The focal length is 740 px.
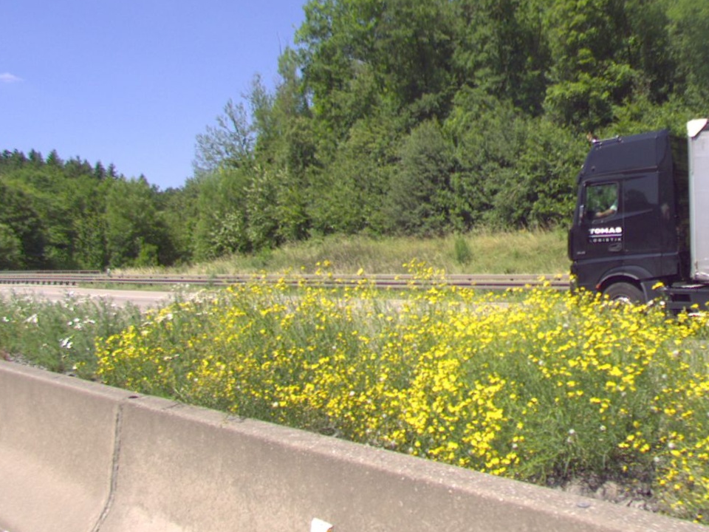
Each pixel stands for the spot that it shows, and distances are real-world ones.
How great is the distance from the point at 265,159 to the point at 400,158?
20727 mm

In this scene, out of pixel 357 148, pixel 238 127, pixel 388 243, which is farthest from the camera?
pixel 238 127

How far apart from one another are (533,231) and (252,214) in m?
22.4

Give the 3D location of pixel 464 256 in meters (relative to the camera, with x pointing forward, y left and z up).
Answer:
(32.35, -4.89, 0.42)

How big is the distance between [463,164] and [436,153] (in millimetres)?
1798

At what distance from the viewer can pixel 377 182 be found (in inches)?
1648

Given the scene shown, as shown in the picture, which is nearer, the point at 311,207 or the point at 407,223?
the point at 407,223

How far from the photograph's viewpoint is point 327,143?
53.3 m

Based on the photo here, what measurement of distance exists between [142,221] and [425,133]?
3916cm

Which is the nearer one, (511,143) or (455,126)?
(511,143)

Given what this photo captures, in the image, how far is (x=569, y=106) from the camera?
35.4 metres

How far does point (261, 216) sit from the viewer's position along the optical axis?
49.4 m

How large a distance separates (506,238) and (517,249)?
3.09m

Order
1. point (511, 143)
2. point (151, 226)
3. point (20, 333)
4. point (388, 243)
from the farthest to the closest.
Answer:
point (151, 226) → point (388, 243) → point (511, 143) → point (20, 333)

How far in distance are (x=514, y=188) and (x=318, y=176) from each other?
20.9 meters

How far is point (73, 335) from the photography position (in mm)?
6740

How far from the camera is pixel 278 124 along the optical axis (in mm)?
61130

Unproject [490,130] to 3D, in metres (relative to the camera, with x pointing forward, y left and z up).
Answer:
(36.95, -6.92, 6.73)

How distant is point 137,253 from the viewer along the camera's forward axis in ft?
242

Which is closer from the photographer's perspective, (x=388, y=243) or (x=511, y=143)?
(x=511, y=143)

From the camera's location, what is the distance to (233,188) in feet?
182

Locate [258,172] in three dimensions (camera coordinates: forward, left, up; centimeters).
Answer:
(5391, 671, 648)

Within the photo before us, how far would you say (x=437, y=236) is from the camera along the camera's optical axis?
37.5m
